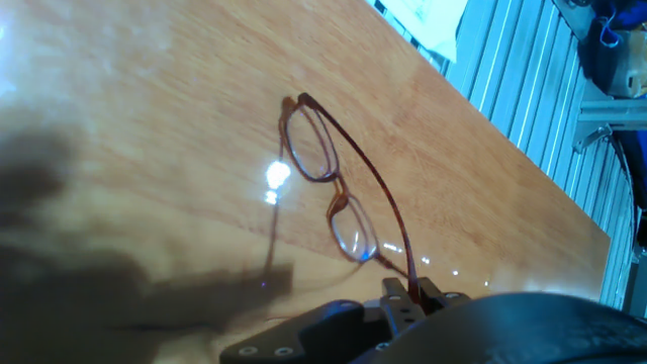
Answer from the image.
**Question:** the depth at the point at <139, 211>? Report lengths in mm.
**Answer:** 210 mm.

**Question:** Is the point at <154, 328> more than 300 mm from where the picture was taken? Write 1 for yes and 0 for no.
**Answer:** 0

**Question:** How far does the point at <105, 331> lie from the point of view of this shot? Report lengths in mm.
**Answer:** 205 mm.

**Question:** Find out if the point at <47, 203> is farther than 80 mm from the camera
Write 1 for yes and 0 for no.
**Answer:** 1

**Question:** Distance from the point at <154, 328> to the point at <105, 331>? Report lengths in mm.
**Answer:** 22 mm.

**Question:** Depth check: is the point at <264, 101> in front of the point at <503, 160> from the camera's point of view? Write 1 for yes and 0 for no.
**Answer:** 1

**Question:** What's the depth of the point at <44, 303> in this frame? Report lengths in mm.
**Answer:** 186 mm.

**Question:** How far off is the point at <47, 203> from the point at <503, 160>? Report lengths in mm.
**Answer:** 401 mm.

